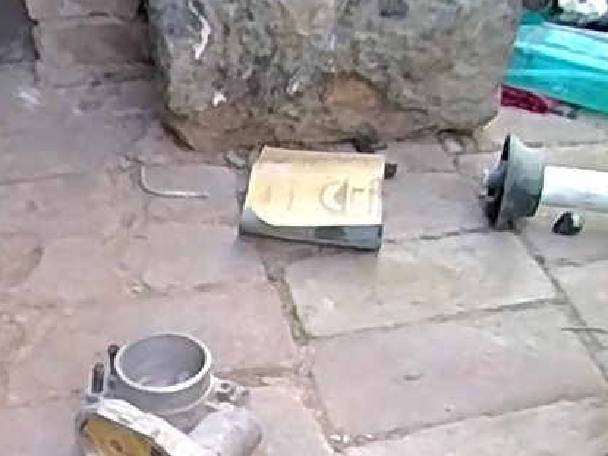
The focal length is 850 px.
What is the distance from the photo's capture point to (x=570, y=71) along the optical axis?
107.2 centimetres

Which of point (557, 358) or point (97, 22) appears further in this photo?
point (97, 22)

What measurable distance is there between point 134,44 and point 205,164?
25.7cm

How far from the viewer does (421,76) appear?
0.932m

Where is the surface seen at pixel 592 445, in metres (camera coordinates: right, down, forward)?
(0.212, 0.159, 0.610)

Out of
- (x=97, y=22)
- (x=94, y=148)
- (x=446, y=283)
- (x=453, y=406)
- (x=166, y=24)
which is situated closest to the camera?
(x=453, y=406)

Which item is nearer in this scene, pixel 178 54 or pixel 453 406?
pixel 453 406

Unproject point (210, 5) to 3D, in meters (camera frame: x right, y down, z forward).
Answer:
(-0.092, -0.216, 0.871)

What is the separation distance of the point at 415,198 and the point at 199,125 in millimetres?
245

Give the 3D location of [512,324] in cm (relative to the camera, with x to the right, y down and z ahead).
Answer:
(17.9, 8.3, 72.7)

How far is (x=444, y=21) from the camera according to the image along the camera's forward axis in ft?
2.956

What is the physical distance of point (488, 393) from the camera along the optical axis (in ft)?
2.173

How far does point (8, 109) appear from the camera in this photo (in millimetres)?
1083

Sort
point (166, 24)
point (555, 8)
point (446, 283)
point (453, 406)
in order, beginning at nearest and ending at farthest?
1. point (453, 406)
2. point (446, 283)
3. point (166, 24)
4. point (555, 8)

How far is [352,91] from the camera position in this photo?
932 mm

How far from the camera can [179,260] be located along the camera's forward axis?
811 millimetres

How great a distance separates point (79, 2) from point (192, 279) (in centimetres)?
50.0

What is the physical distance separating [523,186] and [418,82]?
194 mm

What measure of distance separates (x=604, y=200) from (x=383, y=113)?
0.849ft

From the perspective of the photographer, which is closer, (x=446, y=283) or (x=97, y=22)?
(x=446, y=283)

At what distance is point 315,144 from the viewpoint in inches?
38.26

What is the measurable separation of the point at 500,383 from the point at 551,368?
0.156 ft

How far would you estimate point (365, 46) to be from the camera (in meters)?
0.904
